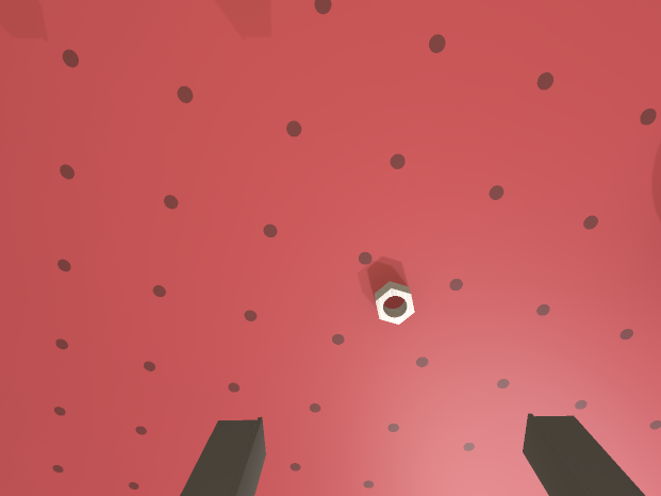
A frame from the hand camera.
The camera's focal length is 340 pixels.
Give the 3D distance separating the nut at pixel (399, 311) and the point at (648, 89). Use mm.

Approximately 131 millimetres.

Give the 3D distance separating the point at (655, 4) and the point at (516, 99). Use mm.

Approximately 54 millimetres.

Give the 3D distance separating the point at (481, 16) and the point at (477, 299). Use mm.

Approximately 114 millimetres.

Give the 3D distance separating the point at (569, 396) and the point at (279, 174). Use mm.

Approximately 183 millimetres.

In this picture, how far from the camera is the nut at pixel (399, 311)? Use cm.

Approximately 15.7 centimetres.

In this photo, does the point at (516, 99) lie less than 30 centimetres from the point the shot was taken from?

Yes.

